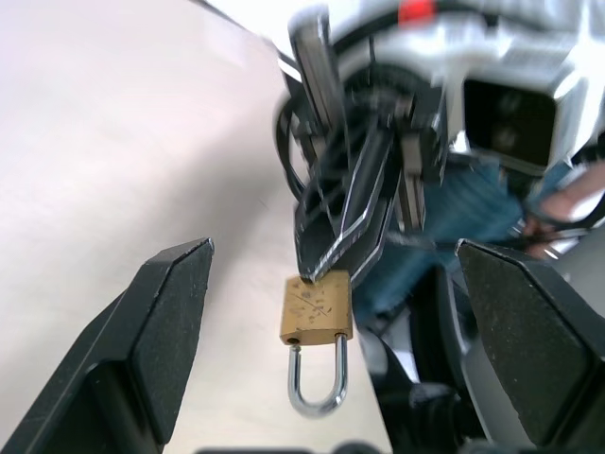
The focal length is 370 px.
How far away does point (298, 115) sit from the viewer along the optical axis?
0.170 metres

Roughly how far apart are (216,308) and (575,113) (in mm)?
213

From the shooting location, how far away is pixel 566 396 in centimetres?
6.4

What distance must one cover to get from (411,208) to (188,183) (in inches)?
7.50

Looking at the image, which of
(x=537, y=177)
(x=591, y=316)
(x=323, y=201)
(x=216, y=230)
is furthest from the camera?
(x=216, y=230)

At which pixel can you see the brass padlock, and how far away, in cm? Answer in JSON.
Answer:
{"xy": [317, 306], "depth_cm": 12.0}

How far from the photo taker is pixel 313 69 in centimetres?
13.8

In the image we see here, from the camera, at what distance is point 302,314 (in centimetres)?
11.9

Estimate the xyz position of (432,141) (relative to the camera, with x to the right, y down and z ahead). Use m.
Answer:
(0.050, -0.034, 0.145)

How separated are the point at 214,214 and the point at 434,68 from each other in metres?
0.199

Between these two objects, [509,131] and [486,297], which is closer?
[486,297]

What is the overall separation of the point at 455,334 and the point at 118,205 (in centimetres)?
40.2

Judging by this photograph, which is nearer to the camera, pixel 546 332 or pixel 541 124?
pixel 546 332

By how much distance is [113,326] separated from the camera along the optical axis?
2.43 inches

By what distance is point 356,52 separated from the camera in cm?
15.3

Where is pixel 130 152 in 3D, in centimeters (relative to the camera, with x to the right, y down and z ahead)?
(-13.3, -5.9, 28.8)

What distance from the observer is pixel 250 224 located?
31.0 cm

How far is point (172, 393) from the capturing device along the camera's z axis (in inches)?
2.86
